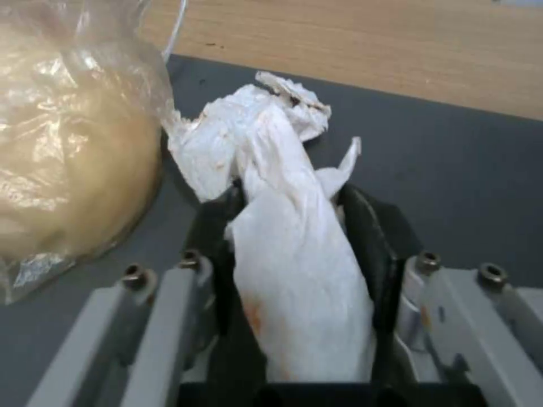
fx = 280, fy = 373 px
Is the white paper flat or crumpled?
The white paper is crumpled.
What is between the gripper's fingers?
A crumpled white paper is between the gripper's fingers.
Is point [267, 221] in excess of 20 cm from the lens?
No.
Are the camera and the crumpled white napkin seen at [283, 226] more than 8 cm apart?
Yes.
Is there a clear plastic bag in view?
Yes, at the left.
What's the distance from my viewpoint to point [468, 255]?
12.5 cm.
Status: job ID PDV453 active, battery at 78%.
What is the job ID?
The job ID is PDV453.
